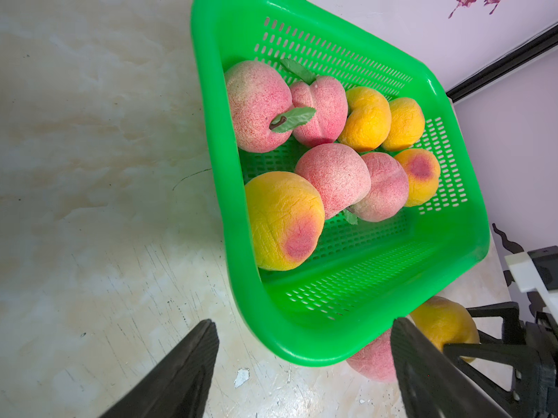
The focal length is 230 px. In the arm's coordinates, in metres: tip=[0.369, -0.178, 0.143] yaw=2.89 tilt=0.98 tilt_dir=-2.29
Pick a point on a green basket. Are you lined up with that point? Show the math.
Green basket: pixel (316, 309)
Spot straight below the gripper: (263, 325)
Gap right in the image ≈ 0.057 m
Gap up in the image ≈ 0.005 m
Image right, in the arm's axes = (cos(yaw), sin(yaw)) = (cos(2.89), sin(2.89)) = (-0.969, 0.249)
Image up, in the arm's axes = (-sin(yaw), cos(yaw)) = (-0.249, -0.969)
Move = gap right × image right + gap up × image up = 0.057 × (-0.969, 0.249) + 0.005 × (-0.249, -0.969) = (-0.056, 0.009) m
Goal = tip + move = (0.369, -0.178) + (-0.056, 0.009) = (0.313, -0.169) m
Distance to move = √((-0.056)² + 0.009²) = 0.057 m
Lined up (within 0.02 m)? 0.057 ≥ 0.02, so no
